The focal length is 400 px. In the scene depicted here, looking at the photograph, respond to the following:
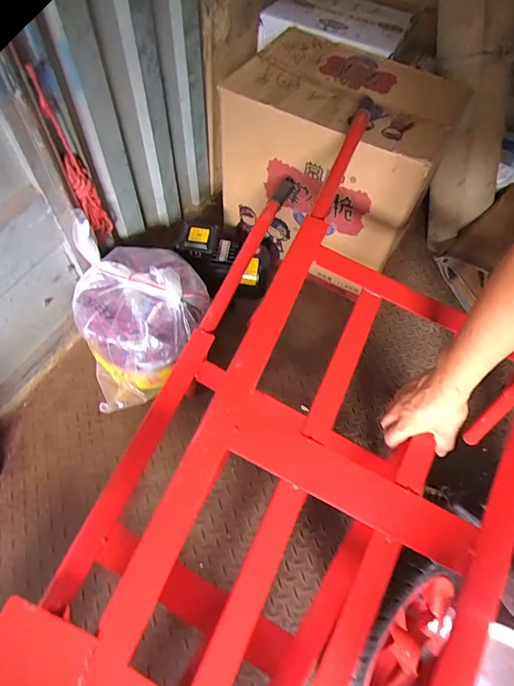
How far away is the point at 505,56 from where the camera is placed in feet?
3.469

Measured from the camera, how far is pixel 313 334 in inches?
48.99

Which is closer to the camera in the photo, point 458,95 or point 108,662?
point 108,662

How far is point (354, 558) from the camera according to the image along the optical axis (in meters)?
0.674

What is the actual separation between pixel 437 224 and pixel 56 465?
1.353m

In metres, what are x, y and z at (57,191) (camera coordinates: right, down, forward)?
(-0.449, -0.340, 0.908)

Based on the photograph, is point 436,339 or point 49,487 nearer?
point 49,487

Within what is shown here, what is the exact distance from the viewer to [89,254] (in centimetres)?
101.8

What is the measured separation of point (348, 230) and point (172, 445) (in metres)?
0.757

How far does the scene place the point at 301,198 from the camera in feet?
3.665

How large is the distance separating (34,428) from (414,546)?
966 millimetres

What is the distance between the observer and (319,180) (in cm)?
105.3

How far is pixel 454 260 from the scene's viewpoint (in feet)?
4.016

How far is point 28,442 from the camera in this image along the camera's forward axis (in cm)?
104.9

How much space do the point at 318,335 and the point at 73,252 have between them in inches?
28.89

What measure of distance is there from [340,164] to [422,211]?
1.977ft

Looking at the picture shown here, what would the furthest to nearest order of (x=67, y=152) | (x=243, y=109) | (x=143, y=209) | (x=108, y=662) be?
(x=143, y=209) → (x=243, y=109) → (x=67, y=152) → (x=108, y=662)

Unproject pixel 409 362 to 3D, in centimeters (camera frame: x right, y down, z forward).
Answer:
(46.9, 6.0, 123.6)

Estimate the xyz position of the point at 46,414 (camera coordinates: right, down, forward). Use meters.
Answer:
(-0.575, 0.194, 1.101)

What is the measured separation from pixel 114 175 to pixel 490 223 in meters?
1.139

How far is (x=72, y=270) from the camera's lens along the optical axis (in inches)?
43.56

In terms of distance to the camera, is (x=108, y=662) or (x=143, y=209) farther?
(x=143, y=209)

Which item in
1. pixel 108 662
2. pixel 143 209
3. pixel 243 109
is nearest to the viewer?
pixel 108 662
